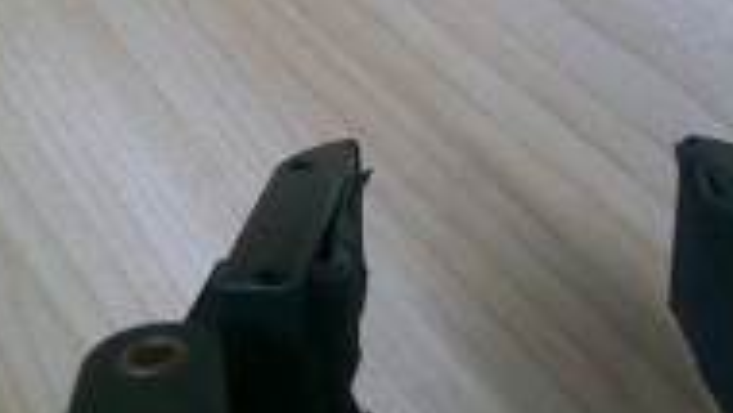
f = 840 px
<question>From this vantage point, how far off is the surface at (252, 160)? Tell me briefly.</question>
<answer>Approximately 5.6 inches.</answer>
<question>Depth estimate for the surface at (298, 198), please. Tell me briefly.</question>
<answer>3.4 inches.</answer>
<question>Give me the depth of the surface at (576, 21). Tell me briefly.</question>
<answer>The camera is 5.1 inches from the surface at (576, 21).</answer>
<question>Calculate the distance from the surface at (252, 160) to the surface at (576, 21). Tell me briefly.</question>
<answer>Roughly 2.3 inches.</answer>
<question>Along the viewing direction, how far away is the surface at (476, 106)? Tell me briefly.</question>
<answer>The depth is 5.2 inches.</answer>
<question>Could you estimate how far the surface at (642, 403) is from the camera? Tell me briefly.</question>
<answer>I'd say 4.6 inches.</answer>
